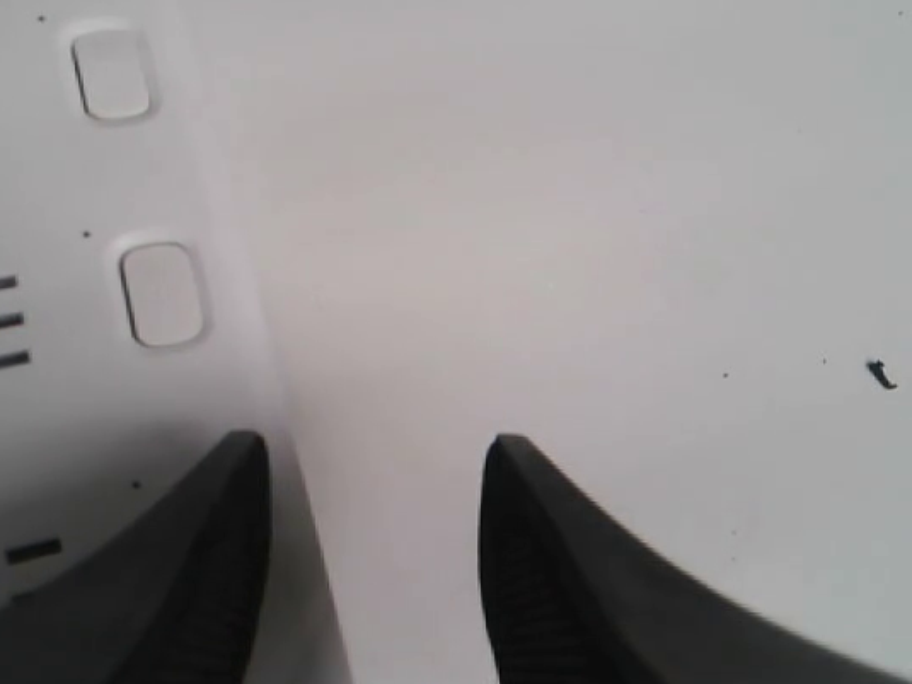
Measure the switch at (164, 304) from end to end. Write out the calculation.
True size ≈ 1.8 cm
Endpoints: (153, 244), (172, 345)
Size in the image = √((172 - 153)² + (345 - 244)²) = 103 px
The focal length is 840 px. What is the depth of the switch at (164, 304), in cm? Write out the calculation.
Depth = focal length · true size / size in the image = 840 · 1.8 / 103 = 14.7 cm
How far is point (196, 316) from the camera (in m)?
0.142
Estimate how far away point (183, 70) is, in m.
0.156
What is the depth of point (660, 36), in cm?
21.8
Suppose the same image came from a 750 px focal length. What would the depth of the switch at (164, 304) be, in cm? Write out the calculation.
Depth = focal length · true size / size in the image = 750 · 1.8 / 103 = 13.1 cm
